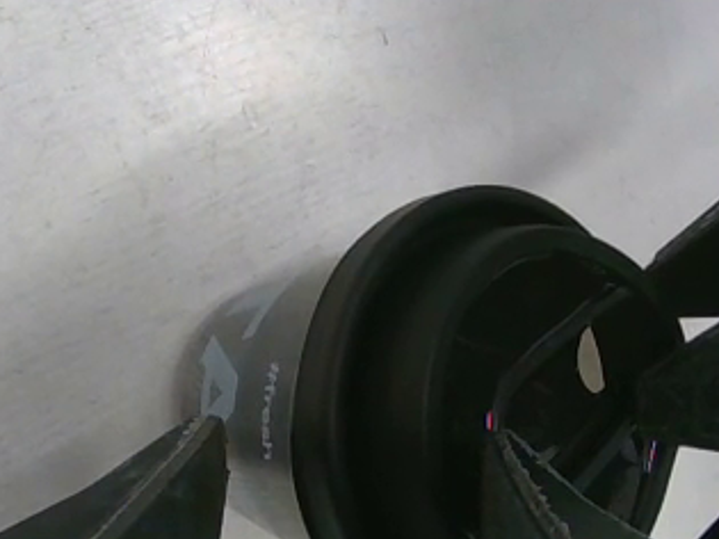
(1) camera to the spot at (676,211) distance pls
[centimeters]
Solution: The camera is 35.2 cm from the spot at (676,211).
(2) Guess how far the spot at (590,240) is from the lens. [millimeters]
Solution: It's 166 mm away.
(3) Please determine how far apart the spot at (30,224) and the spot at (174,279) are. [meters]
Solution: Roughly 0.038 m.
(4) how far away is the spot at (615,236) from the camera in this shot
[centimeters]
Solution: Its depth is about 33.2 cm.
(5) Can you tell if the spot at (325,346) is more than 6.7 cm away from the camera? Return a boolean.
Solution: True
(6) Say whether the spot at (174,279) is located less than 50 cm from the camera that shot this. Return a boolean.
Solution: True
